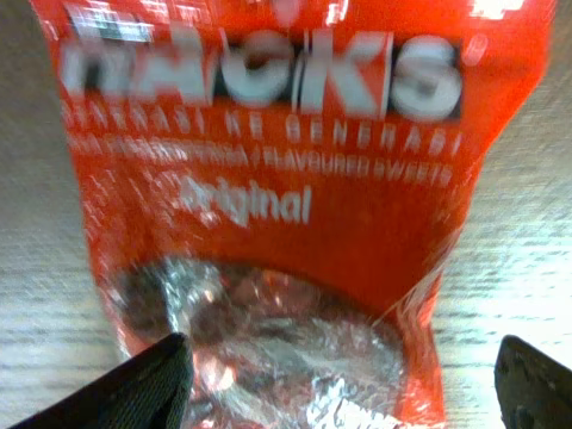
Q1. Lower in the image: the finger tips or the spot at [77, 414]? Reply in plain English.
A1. In the image, the spot at [77, 414] appears lower than the finger tips.

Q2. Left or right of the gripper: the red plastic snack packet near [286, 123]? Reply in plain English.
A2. Hmm, left.

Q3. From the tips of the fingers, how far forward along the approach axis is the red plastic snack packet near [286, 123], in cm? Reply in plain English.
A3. About 2.2 cm.

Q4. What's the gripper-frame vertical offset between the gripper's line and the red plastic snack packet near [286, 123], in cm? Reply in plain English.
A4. Looks like 5.2 cm up.

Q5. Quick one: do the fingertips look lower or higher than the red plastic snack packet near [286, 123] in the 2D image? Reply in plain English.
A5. In the 2D image, the fingertips appear lower than the red plastic snack packet near [286, 123].

